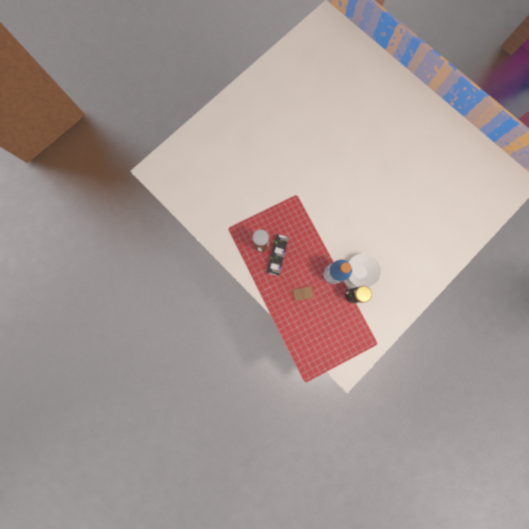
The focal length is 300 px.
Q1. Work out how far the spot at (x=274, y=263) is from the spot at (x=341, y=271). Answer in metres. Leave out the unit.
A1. 0.255

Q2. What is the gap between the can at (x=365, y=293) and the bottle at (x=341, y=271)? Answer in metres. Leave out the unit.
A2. 0.041

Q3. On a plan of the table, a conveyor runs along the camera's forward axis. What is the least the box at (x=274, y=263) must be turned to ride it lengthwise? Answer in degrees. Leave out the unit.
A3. 15

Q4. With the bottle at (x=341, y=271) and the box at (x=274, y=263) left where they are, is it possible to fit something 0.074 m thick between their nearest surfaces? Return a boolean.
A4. true

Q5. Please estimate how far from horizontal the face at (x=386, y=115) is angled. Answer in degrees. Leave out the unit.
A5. 0

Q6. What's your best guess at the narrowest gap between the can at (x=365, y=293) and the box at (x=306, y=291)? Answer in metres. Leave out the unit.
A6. 0.114

